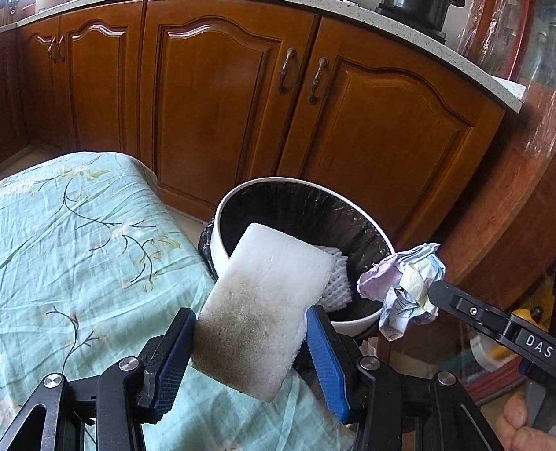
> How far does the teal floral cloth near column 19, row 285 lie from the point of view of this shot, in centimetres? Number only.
16.1
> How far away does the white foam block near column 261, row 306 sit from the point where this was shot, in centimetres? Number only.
11.7
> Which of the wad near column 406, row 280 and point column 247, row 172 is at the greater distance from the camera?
point column 247, row 172
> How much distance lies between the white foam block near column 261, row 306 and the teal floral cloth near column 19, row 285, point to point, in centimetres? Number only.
23.4
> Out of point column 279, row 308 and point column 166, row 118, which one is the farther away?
point column 166, row 118
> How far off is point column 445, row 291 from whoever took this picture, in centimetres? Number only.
16.2
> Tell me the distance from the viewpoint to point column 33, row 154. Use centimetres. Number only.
96.9
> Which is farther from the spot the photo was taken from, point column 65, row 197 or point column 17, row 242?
point column 65, row 197
